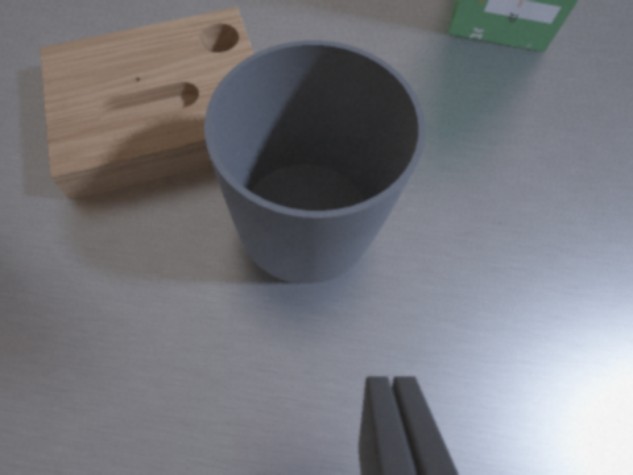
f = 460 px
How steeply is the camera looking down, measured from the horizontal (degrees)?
65
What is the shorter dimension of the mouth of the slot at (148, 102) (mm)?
26
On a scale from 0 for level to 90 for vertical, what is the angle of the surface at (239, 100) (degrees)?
88
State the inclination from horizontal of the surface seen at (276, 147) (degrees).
85
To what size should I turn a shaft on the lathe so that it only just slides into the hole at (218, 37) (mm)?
33
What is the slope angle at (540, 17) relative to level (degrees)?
90
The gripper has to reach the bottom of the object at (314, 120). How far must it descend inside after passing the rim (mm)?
109
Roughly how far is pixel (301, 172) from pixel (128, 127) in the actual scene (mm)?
132
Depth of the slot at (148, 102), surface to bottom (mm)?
15
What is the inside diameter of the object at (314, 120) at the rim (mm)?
106
